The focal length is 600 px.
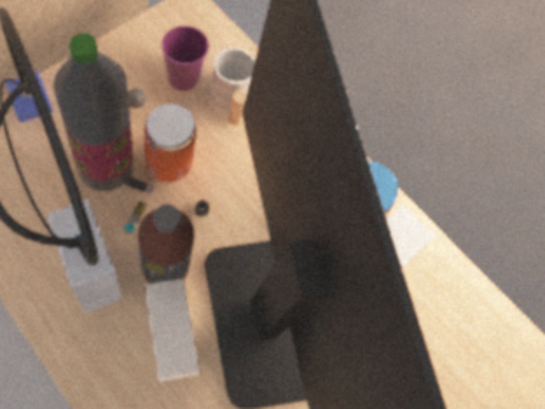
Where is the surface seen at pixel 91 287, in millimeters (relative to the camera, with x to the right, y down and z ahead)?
(-219, 101, 715)

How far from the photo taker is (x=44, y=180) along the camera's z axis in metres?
0.87

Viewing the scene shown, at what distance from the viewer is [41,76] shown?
93.7 centimetres

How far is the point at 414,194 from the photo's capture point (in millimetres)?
1503

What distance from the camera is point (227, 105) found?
0.96 metres

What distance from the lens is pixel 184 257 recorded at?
73.7cm

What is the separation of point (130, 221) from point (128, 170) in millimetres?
75

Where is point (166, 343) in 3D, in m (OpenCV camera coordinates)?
(-0.136, 0.177, 0.774)

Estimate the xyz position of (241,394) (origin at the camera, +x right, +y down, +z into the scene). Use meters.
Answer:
(-0.043, 0.247, 0.810)

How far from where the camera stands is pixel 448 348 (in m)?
0.89

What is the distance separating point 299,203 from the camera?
648 millimetres

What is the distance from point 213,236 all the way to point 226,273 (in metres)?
0.06

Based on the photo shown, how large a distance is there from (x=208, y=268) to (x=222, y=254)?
0.096ft

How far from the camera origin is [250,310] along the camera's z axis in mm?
852

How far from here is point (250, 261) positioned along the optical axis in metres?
0.88
